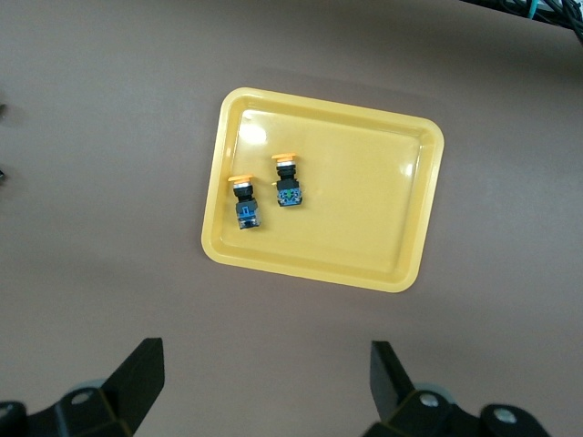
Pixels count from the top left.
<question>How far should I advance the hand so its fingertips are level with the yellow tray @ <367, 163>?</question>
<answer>Moving straight along its axis, the tool tip reaches the level of the yellow tray @ <367, 163> after 0.398m.</answer>
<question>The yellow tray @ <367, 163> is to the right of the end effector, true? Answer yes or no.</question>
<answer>yes</answer>
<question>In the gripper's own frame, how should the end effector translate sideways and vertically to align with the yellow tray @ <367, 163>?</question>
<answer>To center the yellow tray @ <367, 163> on the tool axis, the gripper moves 0.129m to the right and 0.102m up.</answer>
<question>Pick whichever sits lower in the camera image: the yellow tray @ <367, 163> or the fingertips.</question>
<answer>The fingertips are lower in the camera image.</answer>
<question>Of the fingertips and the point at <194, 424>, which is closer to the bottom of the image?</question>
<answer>The point at <194, 424> is closer to the bottom edge than the fingertips.</answer>
